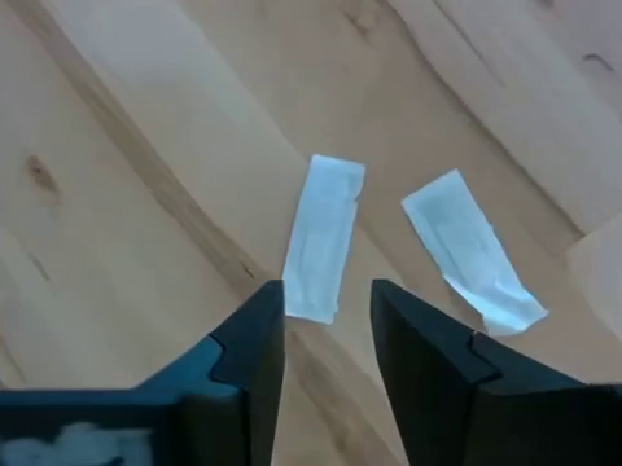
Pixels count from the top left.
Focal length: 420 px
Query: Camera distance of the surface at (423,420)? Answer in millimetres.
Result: The camera is 76 millimetres from the surface at (423,420).
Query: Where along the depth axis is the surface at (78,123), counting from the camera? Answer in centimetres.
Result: I'd say 17.3 centimetres.
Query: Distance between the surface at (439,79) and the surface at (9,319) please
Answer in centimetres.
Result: Estimated: 20.8 centimetres.
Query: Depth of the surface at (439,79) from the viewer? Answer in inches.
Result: The camera is 5.8 inches from the surface at (439,79).
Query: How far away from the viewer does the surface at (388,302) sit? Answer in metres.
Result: The camera is 0.092 metres from the surface at (388,302).
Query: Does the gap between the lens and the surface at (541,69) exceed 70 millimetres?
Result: yes
